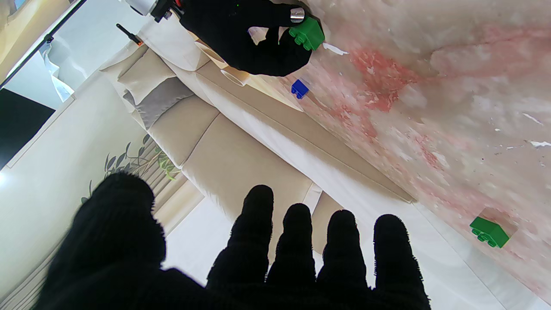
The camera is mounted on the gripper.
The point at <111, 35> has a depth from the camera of 2.050 m.
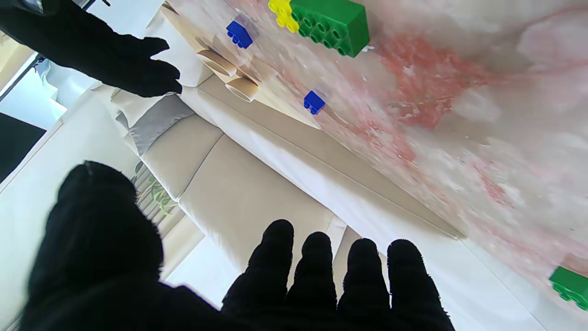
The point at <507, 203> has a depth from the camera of 0.251 m.
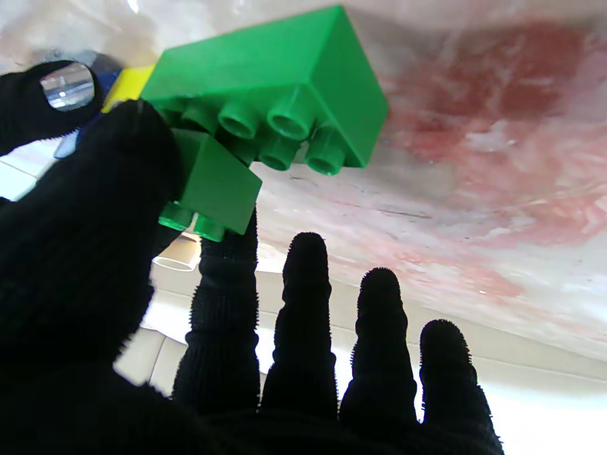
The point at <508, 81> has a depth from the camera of 0.081 m.
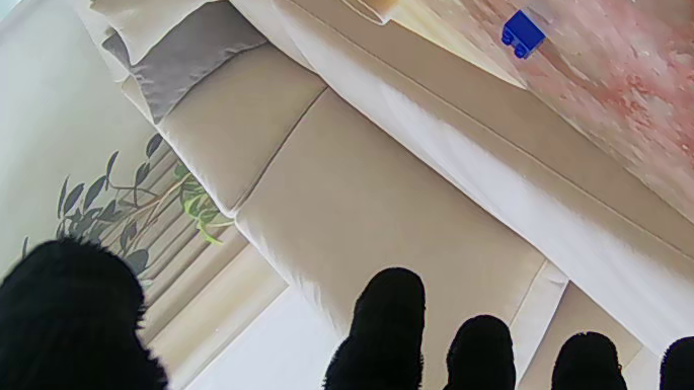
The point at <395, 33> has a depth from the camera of 0.729 m.
